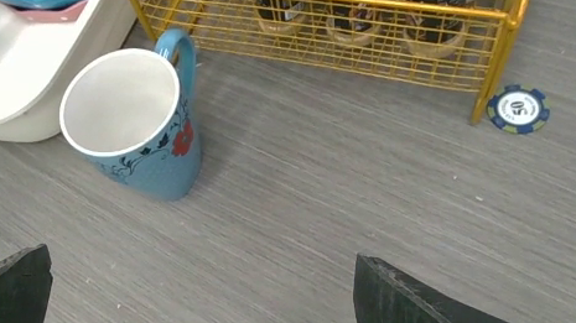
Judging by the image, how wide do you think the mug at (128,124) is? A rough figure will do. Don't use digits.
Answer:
Nine centimetres.
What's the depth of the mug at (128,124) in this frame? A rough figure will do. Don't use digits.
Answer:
Thirty-nine centimetres.
